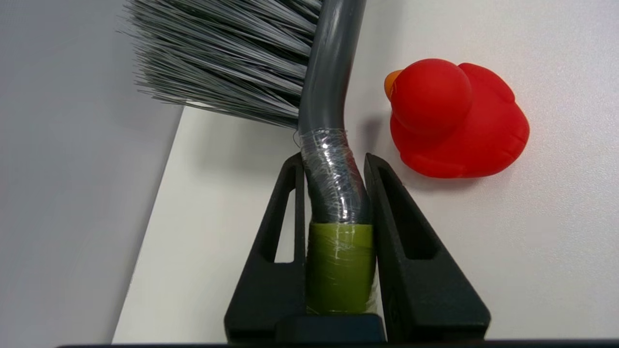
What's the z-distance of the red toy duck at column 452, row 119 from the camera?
Looks like 0.111 meters.
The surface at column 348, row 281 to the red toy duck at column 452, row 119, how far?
roughly 0.068 meters
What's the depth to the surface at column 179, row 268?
About 0.204 meters from the camera.
